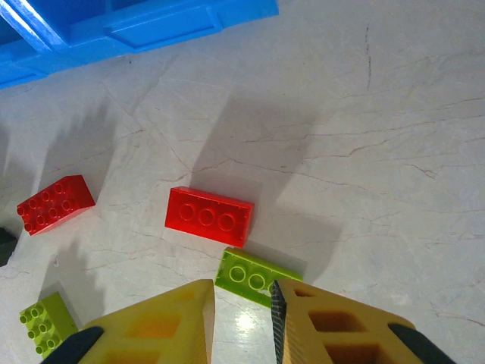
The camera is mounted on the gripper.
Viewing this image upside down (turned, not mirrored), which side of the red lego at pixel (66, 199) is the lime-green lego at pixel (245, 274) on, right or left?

Left.

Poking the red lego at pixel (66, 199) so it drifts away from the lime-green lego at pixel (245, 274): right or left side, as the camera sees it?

Right.

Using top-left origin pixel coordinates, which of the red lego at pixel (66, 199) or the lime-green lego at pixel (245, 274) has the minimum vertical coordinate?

The red lego.

